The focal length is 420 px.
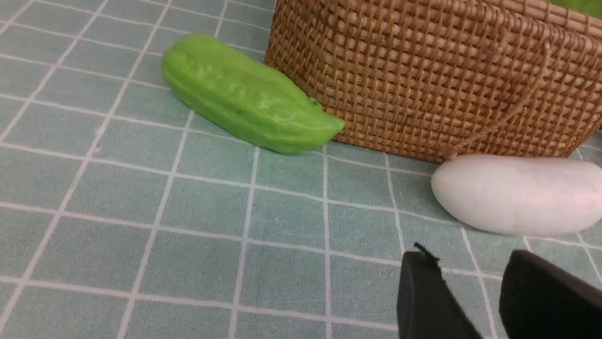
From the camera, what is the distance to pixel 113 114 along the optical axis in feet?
0.922

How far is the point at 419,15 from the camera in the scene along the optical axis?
23.1 centimetres

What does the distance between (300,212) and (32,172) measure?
15.1 cm

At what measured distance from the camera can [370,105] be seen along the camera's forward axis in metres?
0.274

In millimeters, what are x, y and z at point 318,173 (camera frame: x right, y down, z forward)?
(9, -1, 294)

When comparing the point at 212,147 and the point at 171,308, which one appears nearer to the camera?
the point at 171,308

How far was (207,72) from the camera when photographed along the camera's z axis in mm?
280

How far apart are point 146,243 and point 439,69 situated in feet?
0.628

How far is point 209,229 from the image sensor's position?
23.8 centimetres

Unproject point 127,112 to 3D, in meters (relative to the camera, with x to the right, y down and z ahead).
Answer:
(-0.119, -0.041, 0.286)

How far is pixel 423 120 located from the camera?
280 mm

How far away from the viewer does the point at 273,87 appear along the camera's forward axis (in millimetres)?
276

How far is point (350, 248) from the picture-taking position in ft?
0.838

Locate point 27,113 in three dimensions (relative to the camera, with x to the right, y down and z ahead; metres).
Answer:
(-0.170, -0.037, 0.261)

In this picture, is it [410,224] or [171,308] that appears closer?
[171,308]

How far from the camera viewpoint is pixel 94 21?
0.352 m

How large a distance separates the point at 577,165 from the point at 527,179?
0.047m

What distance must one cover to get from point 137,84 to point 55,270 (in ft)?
0.517

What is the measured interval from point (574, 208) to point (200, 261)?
229 millimetres

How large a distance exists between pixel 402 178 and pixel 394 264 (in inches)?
3.12
